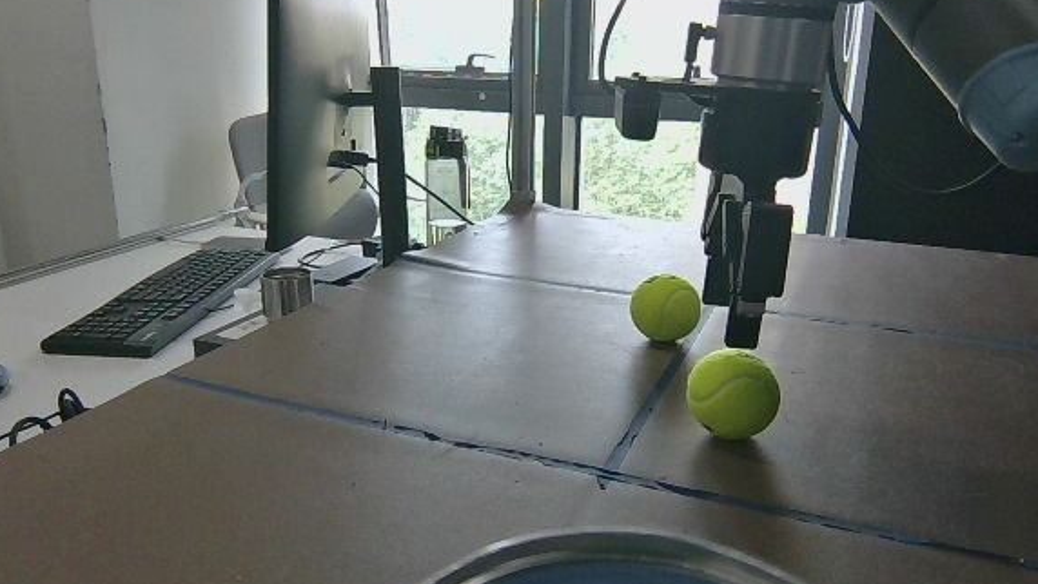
Input: How wide should I open the fingers to get around the ball at pixel (734, 390)?
Output: 67 mm, roughly.
Input: Looking at this photo, what's the depth of the ball at pixel (734, 390)?
Output: It's roughly 603 mm from the lens.
